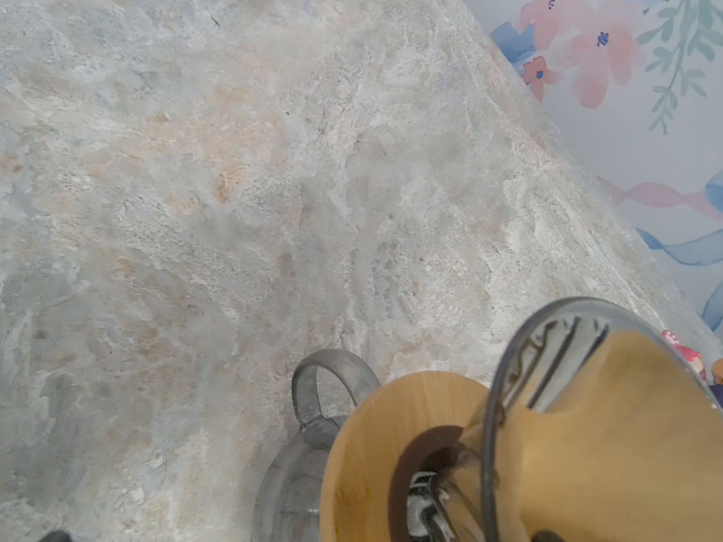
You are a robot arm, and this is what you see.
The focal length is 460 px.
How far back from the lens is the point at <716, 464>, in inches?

Around 6 inches.

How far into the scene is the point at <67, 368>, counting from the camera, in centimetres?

Around 22 centimetres.

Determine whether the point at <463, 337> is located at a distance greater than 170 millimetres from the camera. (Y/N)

Y.

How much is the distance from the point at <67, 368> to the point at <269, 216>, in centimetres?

Around 15 centimetres.

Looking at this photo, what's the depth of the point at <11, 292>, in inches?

Around 9 inches.

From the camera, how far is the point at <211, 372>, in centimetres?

Around 25 centimetres.

